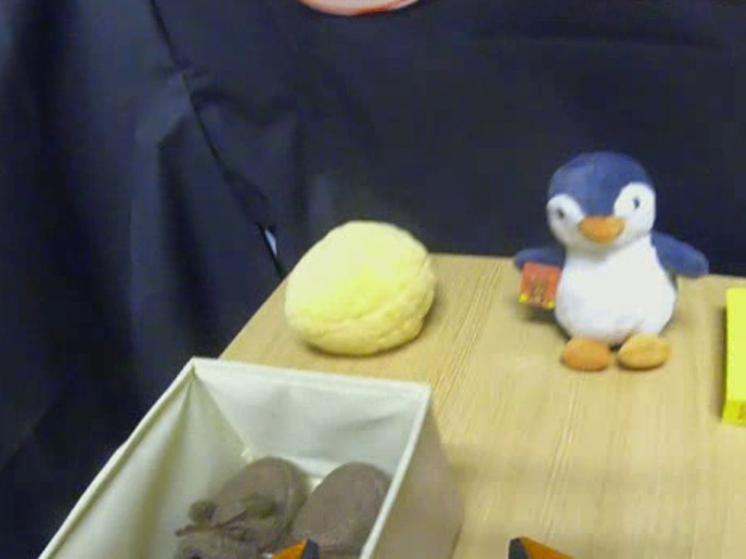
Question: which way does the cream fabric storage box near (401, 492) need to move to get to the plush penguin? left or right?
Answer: right

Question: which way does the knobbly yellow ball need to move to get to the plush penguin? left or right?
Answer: right

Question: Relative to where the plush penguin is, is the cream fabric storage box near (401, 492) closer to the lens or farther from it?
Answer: closer

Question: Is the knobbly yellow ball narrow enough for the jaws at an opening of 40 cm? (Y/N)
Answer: Y

